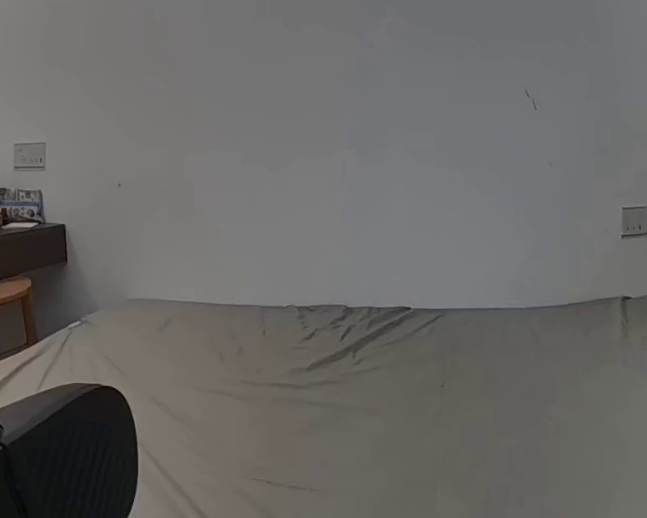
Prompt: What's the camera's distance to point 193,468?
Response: 2.2 ft

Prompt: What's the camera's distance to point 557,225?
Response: 4.4 ft

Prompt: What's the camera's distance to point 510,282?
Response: 4.6 ft

